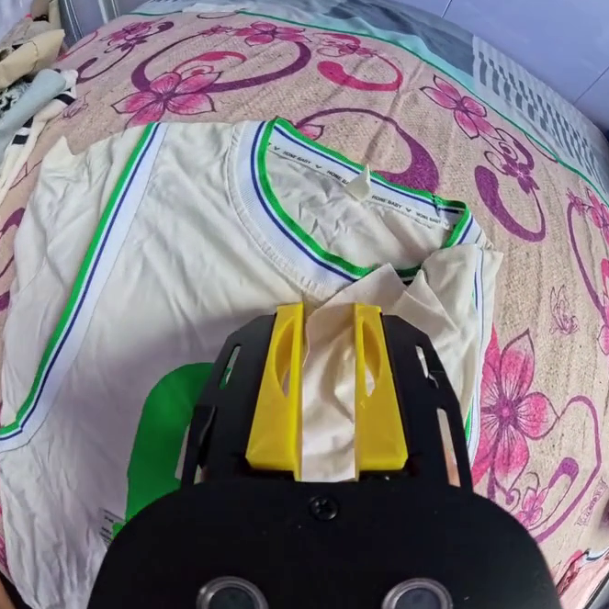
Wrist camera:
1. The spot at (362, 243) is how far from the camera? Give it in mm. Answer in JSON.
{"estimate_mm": 173}
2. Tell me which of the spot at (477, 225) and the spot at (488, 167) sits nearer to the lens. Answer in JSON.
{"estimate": "spot at (477, 225)"}
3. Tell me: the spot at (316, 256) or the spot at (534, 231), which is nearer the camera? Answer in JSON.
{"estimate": "spot at (316, 256)"}
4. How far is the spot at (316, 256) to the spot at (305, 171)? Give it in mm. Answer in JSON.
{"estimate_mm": 71}
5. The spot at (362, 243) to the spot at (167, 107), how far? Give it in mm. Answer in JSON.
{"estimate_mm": 244}
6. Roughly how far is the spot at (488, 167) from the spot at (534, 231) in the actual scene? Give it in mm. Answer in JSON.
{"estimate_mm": 90}
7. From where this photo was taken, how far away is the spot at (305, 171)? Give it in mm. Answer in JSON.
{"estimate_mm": 180}
